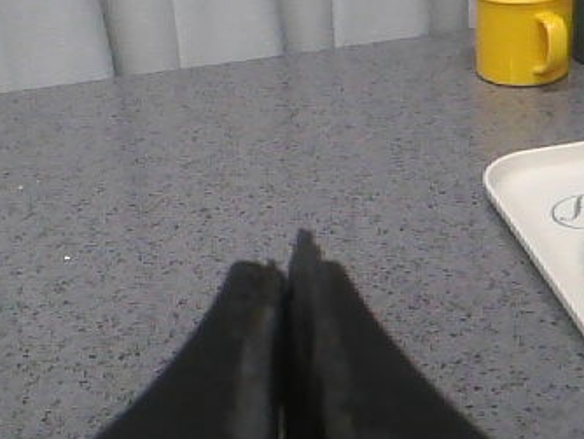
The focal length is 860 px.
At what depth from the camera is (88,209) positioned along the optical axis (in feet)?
1.73

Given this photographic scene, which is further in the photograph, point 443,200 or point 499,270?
point 443,200

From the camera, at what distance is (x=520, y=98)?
610mm

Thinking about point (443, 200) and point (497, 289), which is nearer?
point (497, 289)

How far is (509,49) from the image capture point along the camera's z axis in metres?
0.61

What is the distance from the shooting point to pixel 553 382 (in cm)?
36.2

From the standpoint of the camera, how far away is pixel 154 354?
401 millimetres

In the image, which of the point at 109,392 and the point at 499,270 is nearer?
the point at 109,392

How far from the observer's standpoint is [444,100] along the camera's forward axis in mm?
620

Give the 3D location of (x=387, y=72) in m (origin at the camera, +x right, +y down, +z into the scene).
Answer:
(0.076, -0.117, 0.678)

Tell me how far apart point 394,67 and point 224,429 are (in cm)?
63.2

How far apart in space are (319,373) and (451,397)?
0.916 feet

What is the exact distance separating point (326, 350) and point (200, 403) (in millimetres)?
17

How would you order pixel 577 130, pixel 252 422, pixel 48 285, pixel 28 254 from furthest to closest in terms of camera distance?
1. pixel 577 130
2. pixel 28 254
3. pixel 48 285
4. pixel 252 422

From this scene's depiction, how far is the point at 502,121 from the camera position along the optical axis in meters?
0.58

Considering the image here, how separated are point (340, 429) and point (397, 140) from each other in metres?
0.50

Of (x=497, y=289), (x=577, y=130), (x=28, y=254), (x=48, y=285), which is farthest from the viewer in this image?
(x=577, y=130)

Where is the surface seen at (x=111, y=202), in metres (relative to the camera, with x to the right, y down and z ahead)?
(-0.112, -0.011, 0.534)

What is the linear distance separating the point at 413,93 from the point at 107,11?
0.27 meters

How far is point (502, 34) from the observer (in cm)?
61.0

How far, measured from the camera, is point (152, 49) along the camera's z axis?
2.399 ft

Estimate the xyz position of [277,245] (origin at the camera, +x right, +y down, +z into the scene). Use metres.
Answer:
(-0.008, 0.014, 0.471)

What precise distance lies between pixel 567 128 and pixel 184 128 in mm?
266
